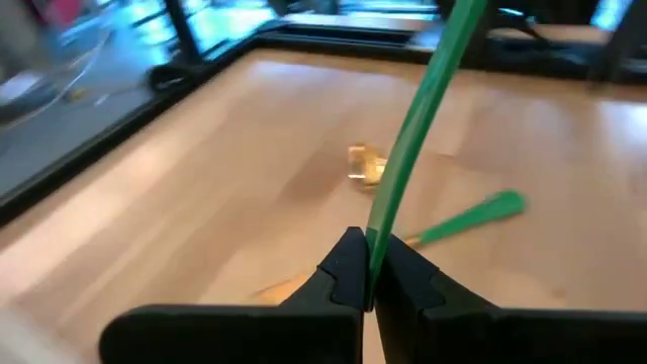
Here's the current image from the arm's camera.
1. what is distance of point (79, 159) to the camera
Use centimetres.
38.2
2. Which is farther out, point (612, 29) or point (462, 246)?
point (612, 29)
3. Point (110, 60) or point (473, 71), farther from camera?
point (110, 60)
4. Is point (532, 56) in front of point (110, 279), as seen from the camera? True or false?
false
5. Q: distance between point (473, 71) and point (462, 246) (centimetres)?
29.6
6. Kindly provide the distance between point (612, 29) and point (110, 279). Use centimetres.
56.5
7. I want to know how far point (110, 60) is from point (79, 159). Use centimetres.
385.9
